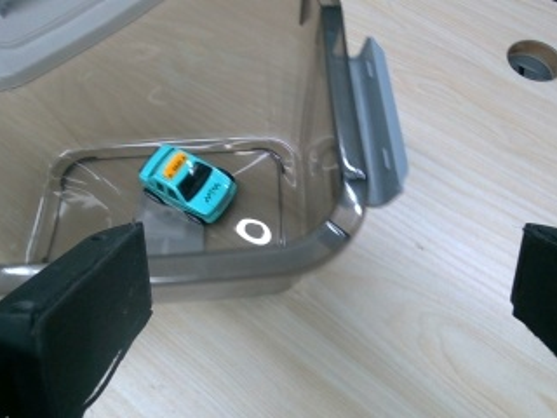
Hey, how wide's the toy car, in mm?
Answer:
Measured across, the toy car comes to 36 millimeters.
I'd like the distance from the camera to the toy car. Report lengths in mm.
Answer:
The camera sees the toy car at a depth of 254 millimeters.
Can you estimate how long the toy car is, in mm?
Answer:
The overall length of the toy car works out to 64 millimeters.
